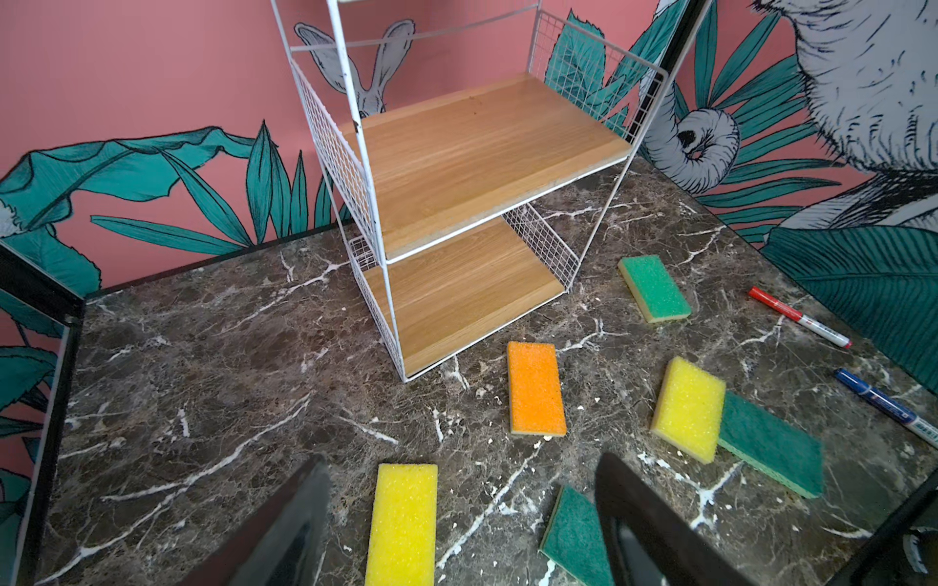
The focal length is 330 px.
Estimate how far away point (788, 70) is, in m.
0.58
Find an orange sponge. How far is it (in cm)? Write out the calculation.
Position in the image: (535, 404)
Endpoints: (509, 389), (560, 387)
Apparent span = √((560 − 509)² + (389 − 387)²) = 51 px
Real span ≈ 7.0 cm
Depth = focal length × real span / apparent span = 330 × 7.0 / 51 = 45.3 cm
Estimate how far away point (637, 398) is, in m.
0.47
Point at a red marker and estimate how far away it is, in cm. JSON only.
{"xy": [757, 294], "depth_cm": 56.5}
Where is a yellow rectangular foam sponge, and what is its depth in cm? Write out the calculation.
Position in the image: (402, 544)
Endpoints: (371, 524), (435, 526)
Apparent span = √((435 − 371)² + (526 − 524)²) = 64 px
Real span ≈ 6.8 cm
Depth = focal length × real span / apparent span = 330 × 6.8 / 64 = 35.1 cm
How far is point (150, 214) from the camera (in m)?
0.50
